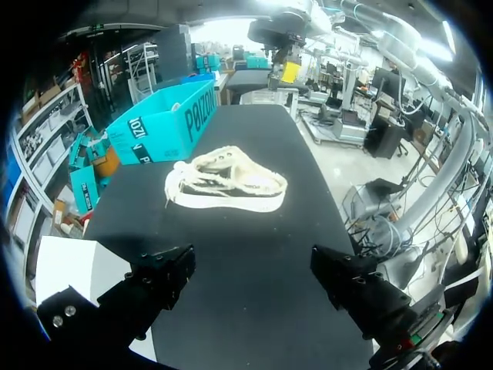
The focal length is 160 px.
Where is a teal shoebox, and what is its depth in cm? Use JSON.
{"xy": [159, 130], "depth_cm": 36.1}
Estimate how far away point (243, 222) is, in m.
0.320
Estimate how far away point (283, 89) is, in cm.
115.6
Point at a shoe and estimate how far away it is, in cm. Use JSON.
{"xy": [206, 176], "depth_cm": 27.4}
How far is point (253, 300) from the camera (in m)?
0.219
